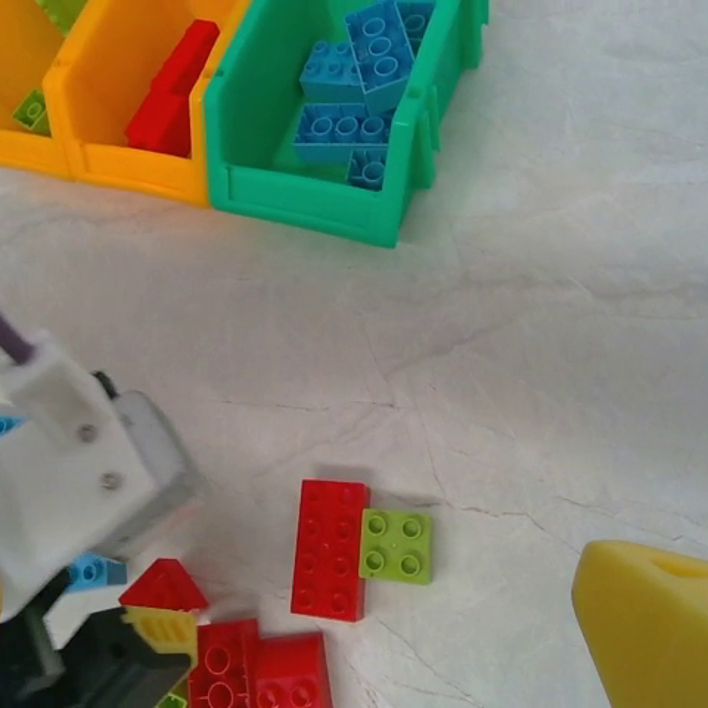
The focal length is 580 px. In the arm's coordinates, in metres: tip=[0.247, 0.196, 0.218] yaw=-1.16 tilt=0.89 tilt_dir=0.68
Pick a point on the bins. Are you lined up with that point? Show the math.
Bins: at (311, 183)
Where the gripper would land, going straight down: (414, 585)
Gap right in the image ~ -0.031 m
Gap up in the image ~ 0.206 m
Image right, in the arm's axes = (cos(yaw), sin(yaw)) = (cos(-1.16), sin(-1.16)) = (0.399, -0.917)
Image up, in the arm's axes = (-sin(yaw), cos(yaw)) = (0.917, 0.399)
Move = gap right * image right + gap up * image up = -0.031 * (0.399, -0.917) + 0.206 * (0.917, 0.399) = (0.177, 0.111) m
New position = tip + move = (0.247, 0.196) + (0.177, 0.111) = (0.424, 0.307) m
Length of the move = sqrt(0.177**2 + 0.111**2) = 0.209 m
Lined up (within 0.02 m)? 0.209 >= 0.02, so no
